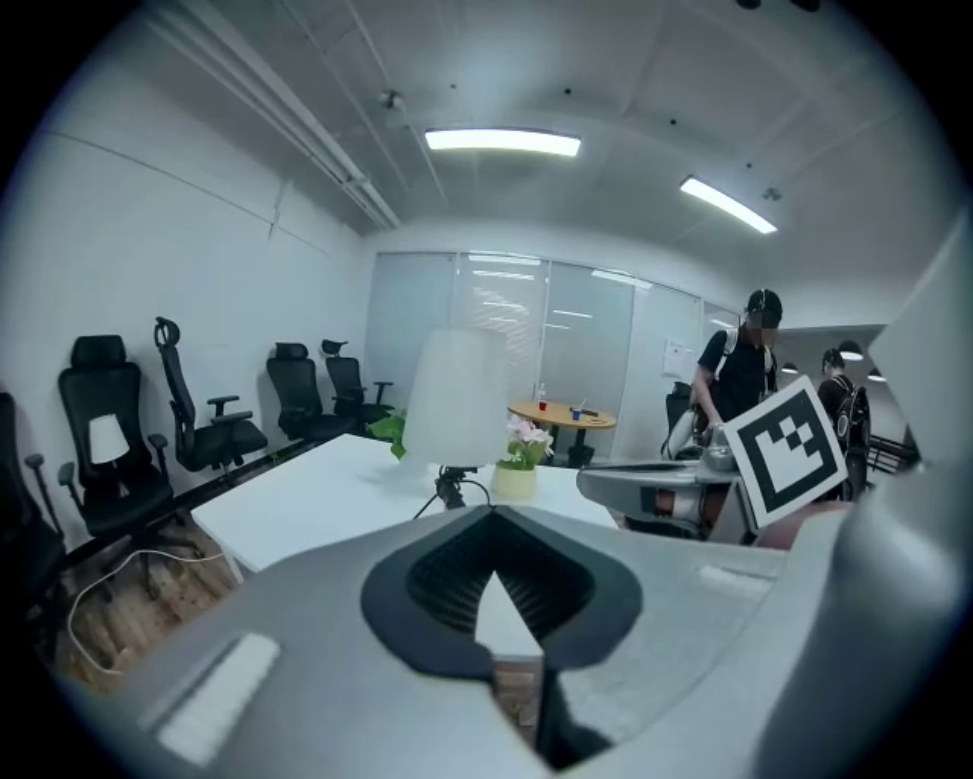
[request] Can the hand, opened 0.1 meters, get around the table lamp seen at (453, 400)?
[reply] No
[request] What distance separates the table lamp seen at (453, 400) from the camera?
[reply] About 26.5 centimeters
